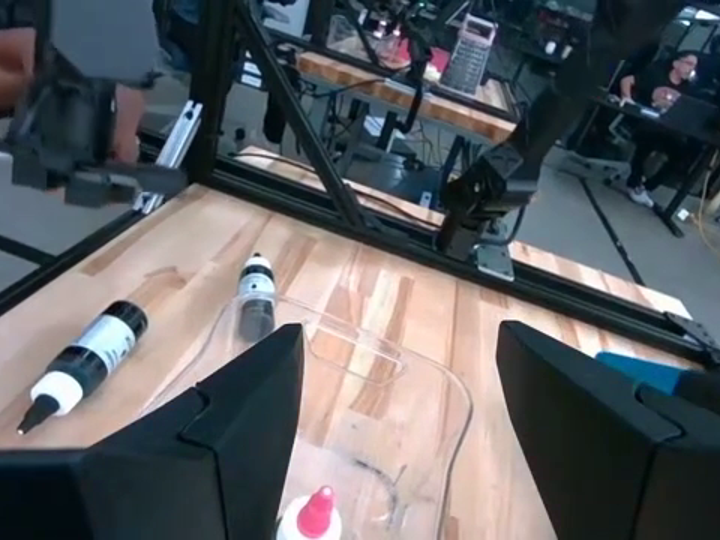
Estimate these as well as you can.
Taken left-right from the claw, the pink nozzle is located 3.1 cm left.
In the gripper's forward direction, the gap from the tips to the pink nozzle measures 6.1 cm.
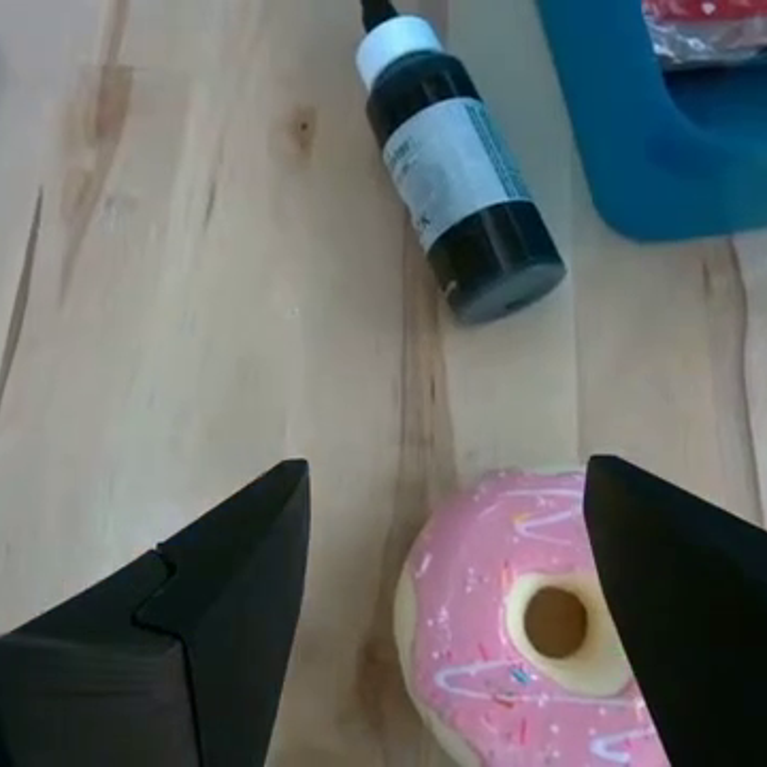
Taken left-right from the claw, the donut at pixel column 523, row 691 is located 1.8 cm right.
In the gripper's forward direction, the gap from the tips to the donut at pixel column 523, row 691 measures 3.0 cm.
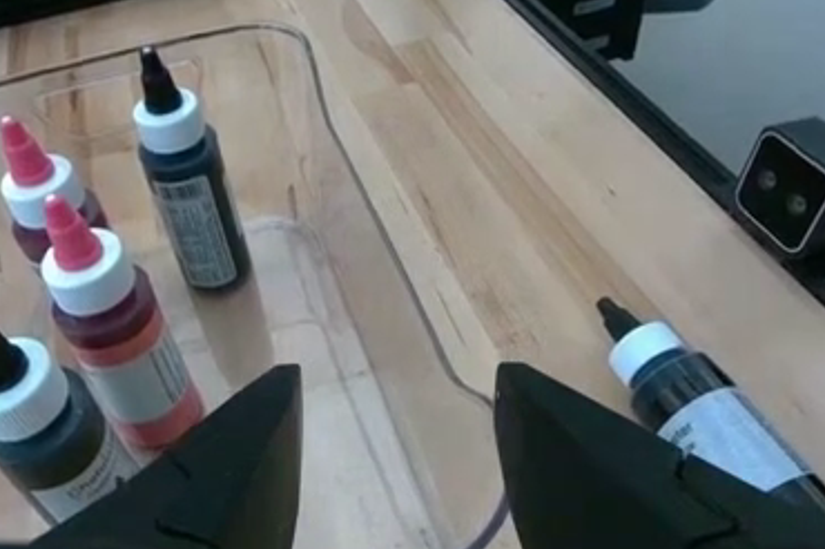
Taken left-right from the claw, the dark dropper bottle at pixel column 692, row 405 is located 11.3 cm right.
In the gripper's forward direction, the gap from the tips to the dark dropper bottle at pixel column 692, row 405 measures 12.3 cm.
